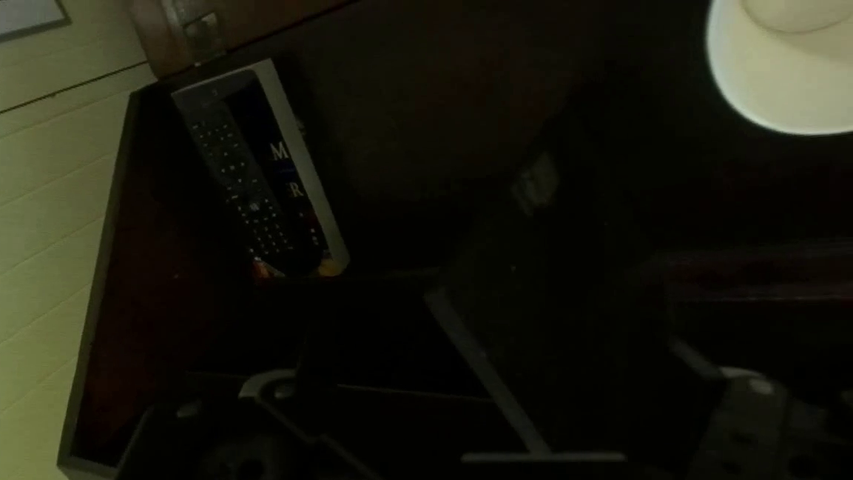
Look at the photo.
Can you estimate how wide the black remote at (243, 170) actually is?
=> Approx. 8.4 cm.
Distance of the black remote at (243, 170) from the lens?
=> Approx. 45.3 cm.
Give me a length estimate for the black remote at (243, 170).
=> Approx. 18.5 cm.
